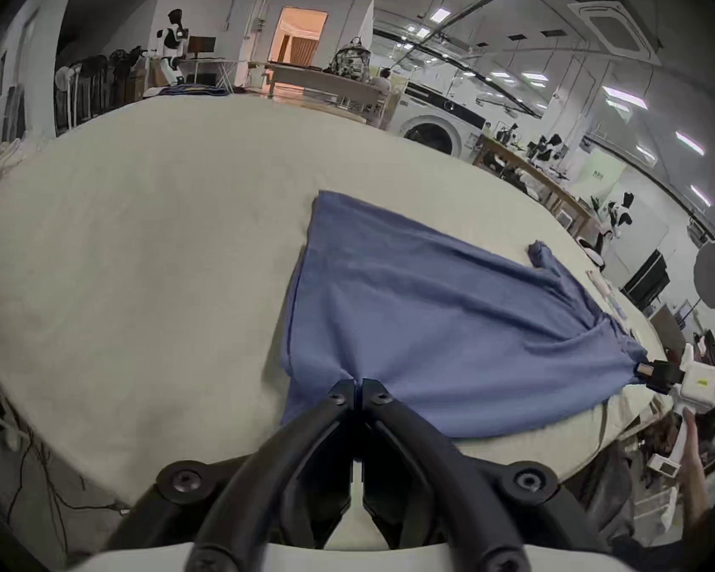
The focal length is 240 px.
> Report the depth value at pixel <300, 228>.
It's about 26.8cm away.
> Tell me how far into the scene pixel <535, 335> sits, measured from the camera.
28.4cm from the camera.
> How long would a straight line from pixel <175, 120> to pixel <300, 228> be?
51.7cm
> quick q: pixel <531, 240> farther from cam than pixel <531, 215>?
no
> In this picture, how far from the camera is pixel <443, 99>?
Roughly 113.8cm from the viewpoint.
